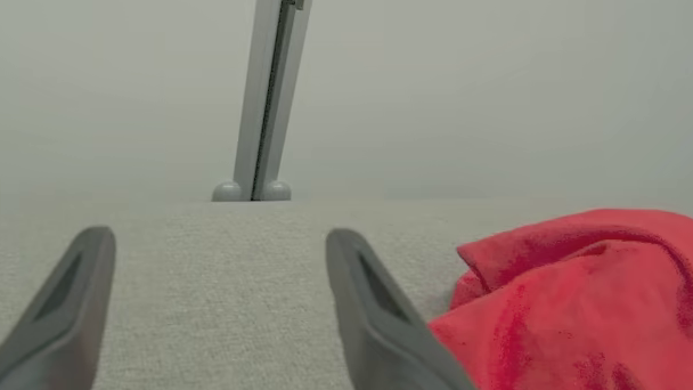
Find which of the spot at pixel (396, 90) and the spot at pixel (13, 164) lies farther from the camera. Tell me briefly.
The more distant is the spot at pixel (396, 90).
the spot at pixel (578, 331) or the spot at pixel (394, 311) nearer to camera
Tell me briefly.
Looks like the spot at pixel (394, 311).
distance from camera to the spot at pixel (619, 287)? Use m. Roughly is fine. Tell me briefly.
Around 0.24 m.
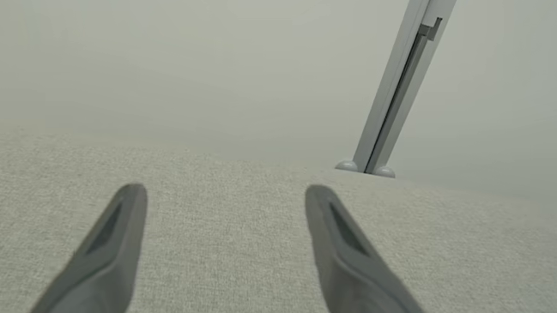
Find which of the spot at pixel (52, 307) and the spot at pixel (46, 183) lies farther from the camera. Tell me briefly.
The more distant is the spot at pixel (46, 183).
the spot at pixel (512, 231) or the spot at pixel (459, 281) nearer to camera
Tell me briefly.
Looks like the spot at pixel (459, 281).
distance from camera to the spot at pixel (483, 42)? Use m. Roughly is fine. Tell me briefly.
Around 0.70 m.
